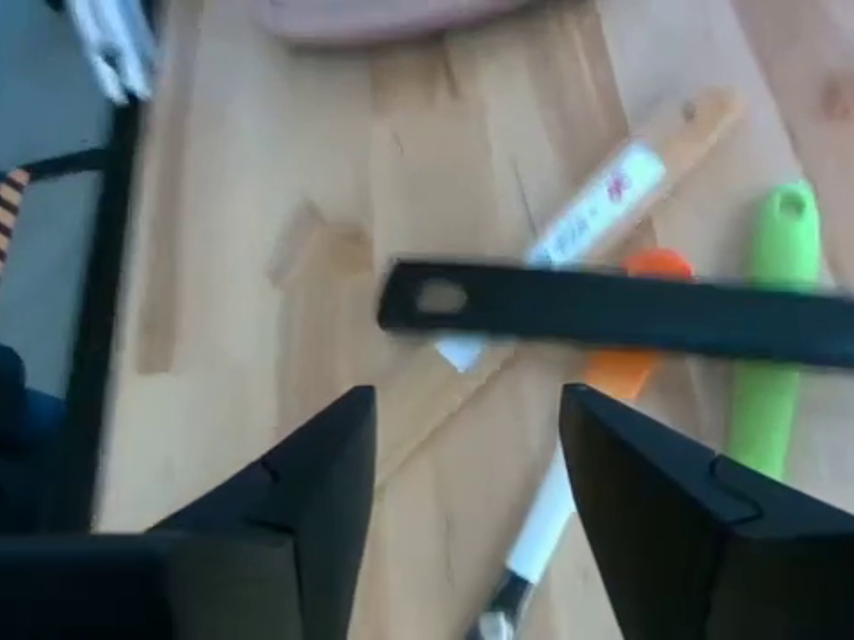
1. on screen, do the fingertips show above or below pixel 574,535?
above
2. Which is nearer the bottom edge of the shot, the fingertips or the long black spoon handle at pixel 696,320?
the fingertips
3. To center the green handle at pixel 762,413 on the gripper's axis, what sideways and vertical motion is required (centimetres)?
right: 7.6; down: 2.0
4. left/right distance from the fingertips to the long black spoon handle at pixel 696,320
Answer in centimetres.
right: 5.6
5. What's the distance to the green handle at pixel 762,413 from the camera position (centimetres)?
15.0
